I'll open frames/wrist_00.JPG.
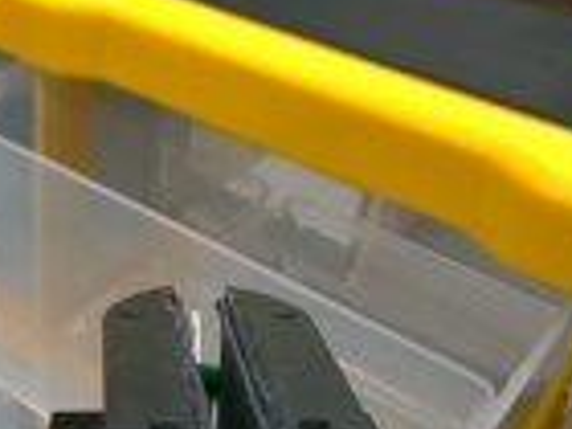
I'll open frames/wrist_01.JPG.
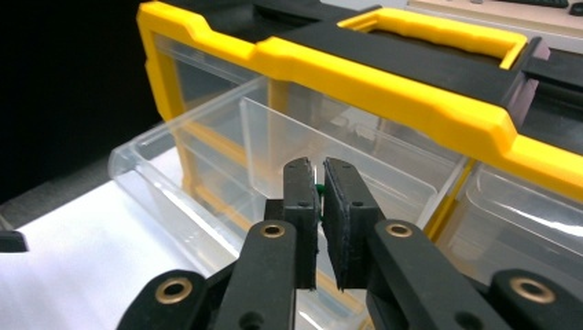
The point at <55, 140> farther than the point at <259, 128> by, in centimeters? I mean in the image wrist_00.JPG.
2.8 centimeters
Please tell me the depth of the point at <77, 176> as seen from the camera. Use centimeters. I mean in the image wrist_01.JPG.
136.2 centimeters
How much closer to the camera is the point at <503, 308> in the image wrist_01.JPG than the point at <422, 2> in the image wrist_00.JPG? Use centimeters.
14.3 centimeters
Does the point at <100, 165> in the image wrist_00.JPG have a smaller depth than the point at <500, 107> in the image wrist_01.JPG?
no
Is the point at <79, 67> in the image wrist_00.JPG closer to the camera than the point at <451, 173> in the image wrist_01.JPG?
no
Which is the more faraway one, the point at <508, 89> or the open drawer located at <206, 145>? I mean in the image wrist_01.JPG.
the open drawer located at <206, 145>
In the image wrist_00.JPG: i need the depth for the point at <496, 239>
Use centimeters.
14.8 centimeters
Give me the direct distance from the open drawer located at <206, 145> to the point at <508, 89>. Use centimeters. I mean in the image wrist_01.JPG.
15.5 centimeters
